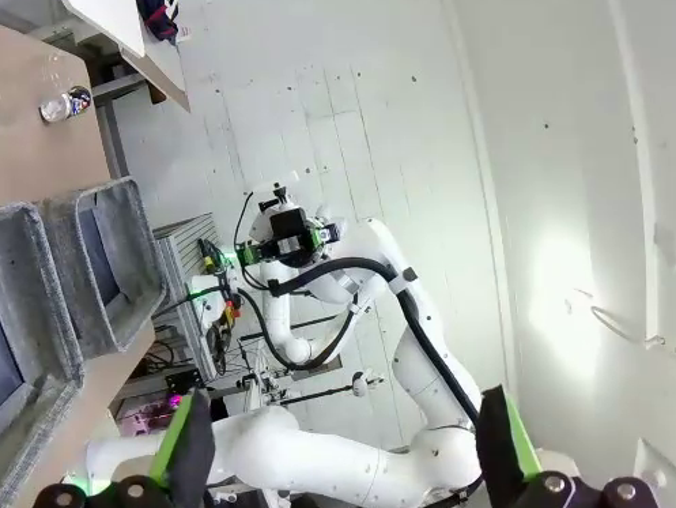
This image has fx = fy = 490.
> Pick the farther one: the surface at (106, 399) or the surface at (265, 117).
Looks like the surface at (265, 117).
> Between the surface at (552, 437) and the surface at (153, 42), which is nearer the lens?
The surface at (153, 42) is the nearer one.
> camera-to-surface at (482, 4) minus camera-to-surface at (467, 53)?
Looks like -0.49 metres.
